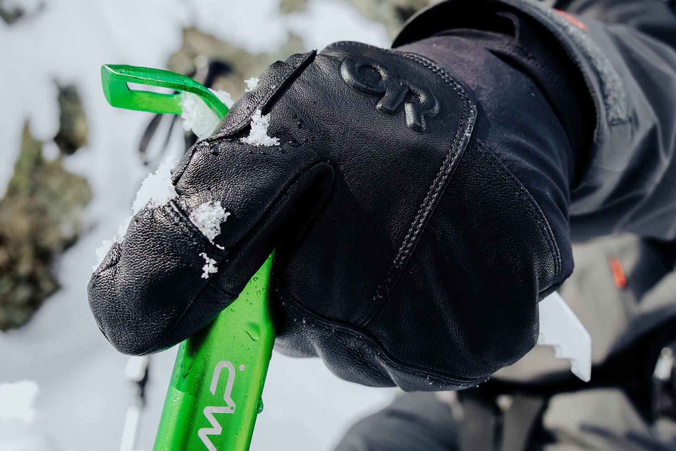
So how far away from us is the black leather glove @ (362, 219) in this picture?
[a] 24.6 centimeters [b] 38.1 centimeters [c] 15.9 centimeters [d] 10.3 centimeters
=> [a]
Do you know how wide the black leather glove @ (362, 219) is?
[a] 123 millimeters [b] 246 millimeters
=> [a]
